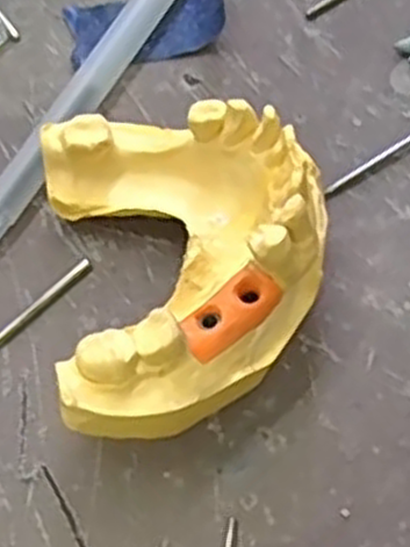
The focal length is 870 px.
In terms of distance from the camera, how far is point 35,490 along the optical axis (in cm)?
17.9

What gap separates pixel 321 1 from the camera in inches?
9.21

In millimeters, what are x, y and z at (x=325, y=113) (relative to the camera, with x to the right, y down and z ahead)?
(30, -40, 219)

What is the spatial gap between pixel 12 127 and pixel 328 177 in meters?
0.080

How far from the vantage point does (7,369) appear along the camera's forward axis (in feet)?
0.631

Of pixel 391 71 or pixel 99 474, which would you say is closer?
pixel 99 474

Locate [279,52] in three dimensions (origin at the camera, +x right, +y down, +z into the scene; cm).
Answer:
(1.9, -5.7, 22.7)

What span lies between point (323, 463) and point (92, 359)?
0.055 meters

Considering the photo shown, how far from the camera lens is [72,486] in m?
0.180

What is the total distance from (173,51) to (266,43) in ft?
0.080

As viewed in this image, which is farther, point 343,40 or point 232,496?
point 343,40

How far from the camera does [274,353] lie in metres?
0.177

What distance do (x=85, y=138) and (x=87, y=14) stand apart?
0.057 m

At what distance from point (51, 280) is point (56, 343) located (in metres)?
0.015

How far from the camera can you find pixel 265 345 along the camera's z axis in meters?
0.176

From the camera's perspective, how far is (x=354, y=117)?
8.60 inches

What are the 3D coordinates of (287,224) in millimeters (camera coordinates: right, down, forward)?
(15, -9, 163)

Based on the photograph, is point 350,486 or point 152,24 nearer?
point 350,486

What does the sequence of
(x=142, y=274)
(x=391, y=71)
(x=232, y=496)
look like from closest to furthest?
(x=232, y=496)
(x=142, y=274)
(x=391, y=71)

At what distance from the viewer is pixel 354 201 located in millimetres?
208

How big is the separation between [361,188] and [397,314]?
0.108 ft

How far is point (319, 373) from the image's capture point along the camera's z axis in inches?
7.49

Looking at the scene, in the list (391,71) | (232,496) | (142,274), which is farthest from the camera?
(391,71)
